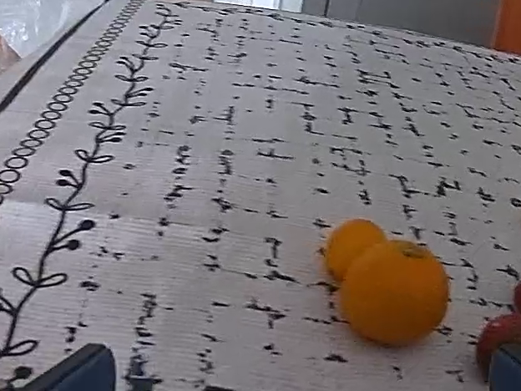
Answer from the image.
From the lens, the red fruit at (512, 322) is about 20.7cm away.
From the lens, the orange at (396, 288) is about 20.7cm away.
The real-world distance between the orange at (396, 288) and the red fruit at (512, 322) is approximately 4.4cm.
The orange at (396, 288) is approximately 3.8cm in width.
